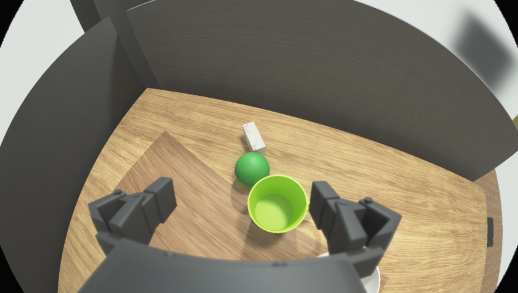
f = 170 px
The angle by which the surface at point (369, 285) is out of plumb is 5°.
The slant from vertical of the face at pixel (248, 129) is 89°.
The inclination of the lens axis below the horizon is 60°.
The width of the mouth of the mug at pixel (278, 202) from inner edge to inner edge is 3in.
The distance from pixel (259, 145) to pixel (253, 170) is 3in.
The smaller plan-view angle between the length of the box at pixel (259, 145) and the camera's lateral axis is 68°.
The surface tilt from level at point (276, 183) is 87°.
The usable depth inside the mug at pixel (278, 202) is 3in.
